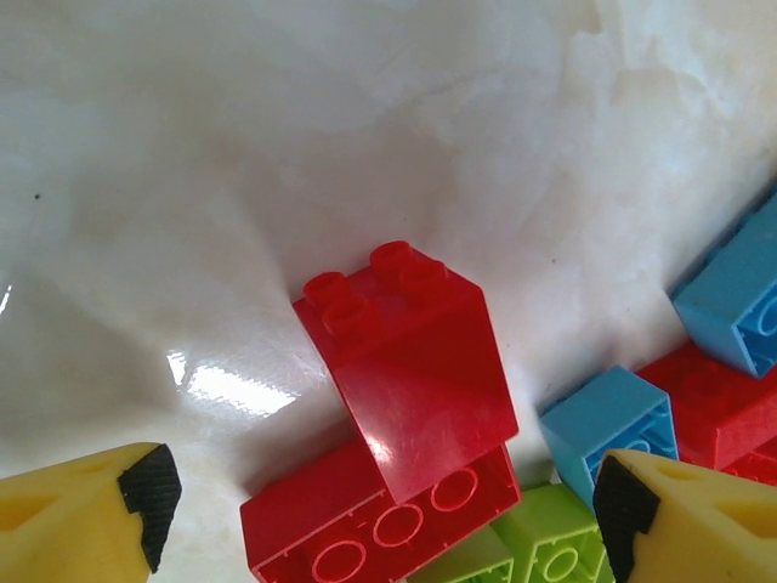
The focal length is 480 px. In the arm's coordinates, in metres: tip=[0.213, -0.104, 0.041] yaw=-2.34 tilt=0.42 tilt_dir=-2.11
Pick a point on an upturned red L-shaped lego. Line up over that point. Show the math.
Upturned red L-shaped lego: at (400, 413)
Where the gripper would land: (384, 469)
Gap right in the image ≈ 0.002 m
Gap up in the image ≈ 0.013 m
Image right, in the arm's axes = (cos(yaw), sin(yaw)) = (cos(-2.34), sin(-2.34)) = (-0.696, -0.718)
Image up, in the arm's axes = (-sin(yaw), cos(yaw)) = (0.718, -0.696)
Move = gap right × image right + gap up × image up = 0.002 × (-0.696, -0.718) + 0.013 × (0.718, -0.696) = (0.008, -0.010) m
New position = tip + move = (0.213, -0.104) + (0.008, -0.010) = (0.221, -0.114) m
Length of the move = √(0.008² + (-0.010)²) = 0.013 m
Lined up to begin with (within 0.02 m)? 0.013 < 0.02, so yes
